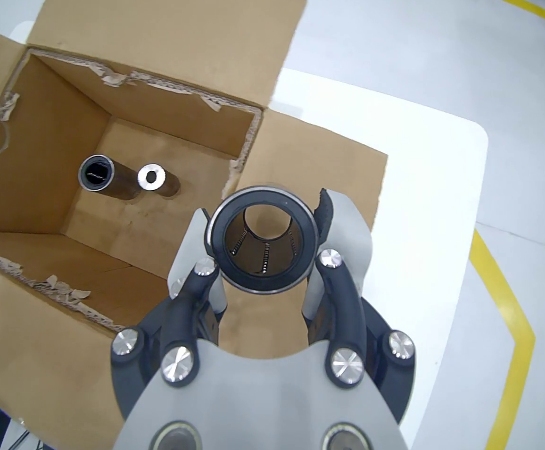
Prompt: Let me check the distance from the dark hollow sleeve at (x=96, y=172) to the silvery bushing at (x=151, y=177).
(A) 0.027 m (B) 0.127 m (C) 0.076 m (D) 0.045 m
Response: C

Prompt: the depth at the dark hollow sleeve at (x=96, y=172)?
(A) 0.303 m (B) 0.815 m (C) 0.497 m (D) 1.338 m
Response: A

Prompt: Between the spot at pixel (x=475, y=204) and the spot at pixel (x=47, y=40), how far is it?
(A) 0.613 m (B) 0.342 m
Response: A

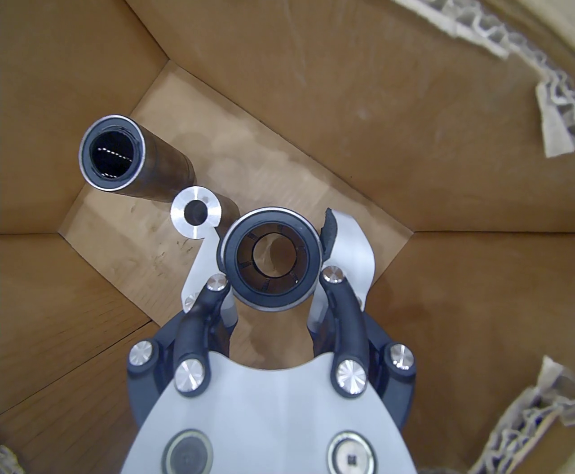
Prompt: Let me check the distance from the black-rimmed cylindrical bearing at (x=269, y=264) to the small silver sleeve at (x=197, y=218).
(A) 0.073 m (B) 0.138 m (C) 0.258 m
Response: A

Prompt: the depth at the small silver sleeve at (x=197, y=218)?
(A) 0.090 m (B) 0.160 m (C) 0.028 m (D) 0.050 m
Response: B

Prompt: Between the spot at pixel (x=366, y=252) and the spot at pixel (x=437, y=447), how far is it?
(A) 0.038 m (B) 0.133 m (C) 0.020 m (D) 0.071 m
Response: D

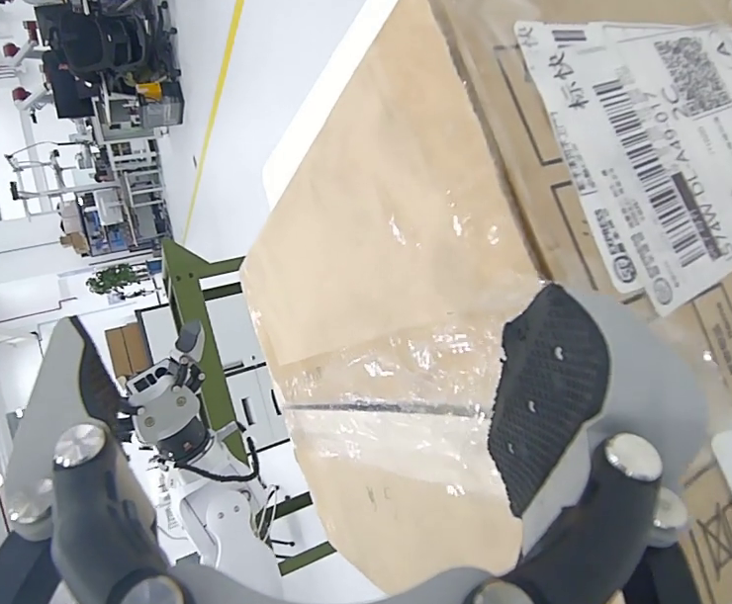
Prompt: Let me check the distance from the taped box at (x=403, y=205) to the spot at pixel (x=138, y=522).
(A) 0.108 m (B) 0.191 m (C) 0.338 m (D) 0.061 m
Response: A

Prompt: the depth at the taped box at (x=403, y=205)?
(A) 0.145 m (B) 0.045 m (C) 0.081 m (D) 0.025 m
Response: A

Prompt: Between the spot at pixel (x=134, y=298) and the spot at pixel (x=169, y=77), how far is it?
(A) 4.697 m (B) 2.989 m
Response: B

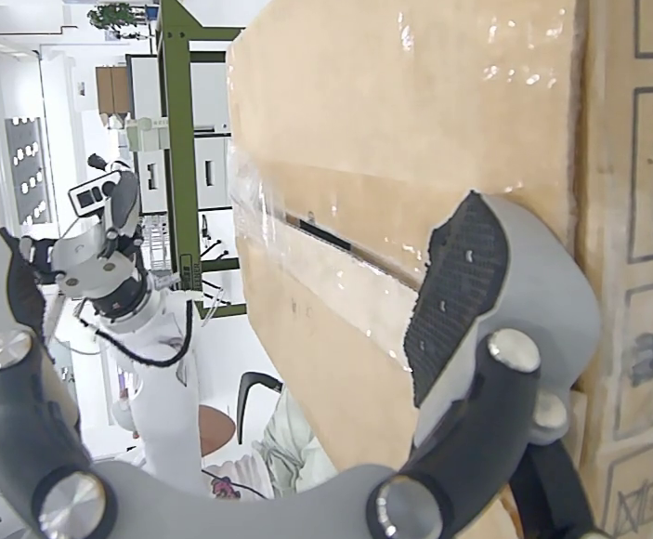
Prompt: Let me check the distance from the spot at pixel (x=306, y=278) to the box at (x=424, y=59).
(A) 0.142 m (B) 0.274 m (C) 0.073 m (D) 0.529 m
Response: A

Prompt: the depth at the box at (x=424, y=59)?
(A) 0.111 m (B) 0.069 m
Response: A

Prompt: Between the spot at pixel (x=50, y=396) and the spot at pixel (x=606, y=335), how far is it?
(A) 0.099 m (B) 0.210 m (C) 0.047 m (D) 0.022 m
Response: A

